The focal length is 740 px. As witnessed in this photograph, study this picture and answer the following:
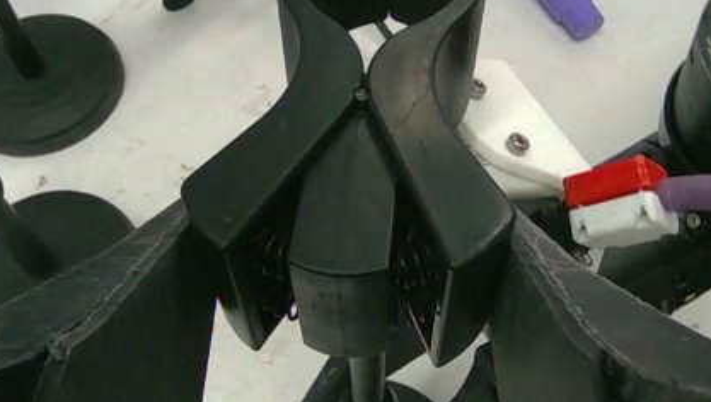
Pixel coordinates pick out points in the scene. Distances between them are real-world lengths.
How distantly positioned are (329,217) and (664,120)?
0.152 m

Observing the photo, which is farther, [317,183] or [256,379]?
[256,379]

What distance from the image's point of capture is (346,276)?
11.2cm

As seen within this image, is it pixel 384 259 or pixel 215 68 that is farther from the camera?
pixel 215 68

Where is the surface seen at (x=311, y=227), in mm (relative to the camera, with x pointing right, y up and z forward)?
(-7, -4, 116)

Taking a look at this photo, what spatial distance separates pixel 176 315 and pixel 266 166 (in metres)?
0.027

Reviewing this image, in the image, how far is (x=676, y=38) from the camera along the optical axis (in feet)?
1.800

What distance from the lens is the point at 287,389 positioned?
0.434m

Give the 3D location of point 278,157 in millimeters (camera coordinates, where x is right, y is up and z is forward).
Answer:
(-12, 7, 120)

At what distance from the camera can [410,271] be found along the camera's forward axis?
0.121 meters

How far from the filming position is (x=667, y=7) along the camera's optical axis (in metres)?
0.563

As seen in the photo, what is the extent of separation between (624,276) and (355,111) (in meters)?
0.143

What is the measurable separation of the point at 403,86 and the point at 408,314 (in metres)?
0.040

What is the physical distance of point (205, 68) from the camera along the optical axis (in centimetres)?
53.5

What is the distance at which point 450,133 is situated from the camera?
0.122 m

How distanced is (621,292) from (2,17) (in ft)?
1.510

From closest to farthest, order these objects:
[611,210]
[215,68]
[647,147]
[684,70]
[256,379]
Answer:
[611,210] < [684,70] < [647,147] < [256,379] < [215,68]

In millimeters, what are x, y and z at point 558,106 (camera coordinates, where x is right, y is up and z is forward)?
(146, 68, 520)

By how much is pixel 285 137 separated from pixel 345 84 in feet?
0.049

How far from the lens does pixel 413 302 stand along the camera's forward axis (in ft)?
0.407

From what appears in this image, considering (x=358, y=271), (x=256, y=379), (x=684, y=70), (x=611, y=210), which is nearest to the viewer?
(x=358, y=271)

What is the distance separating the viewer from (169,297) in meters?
0.113

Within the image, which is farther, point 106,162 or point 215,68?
point 215,68
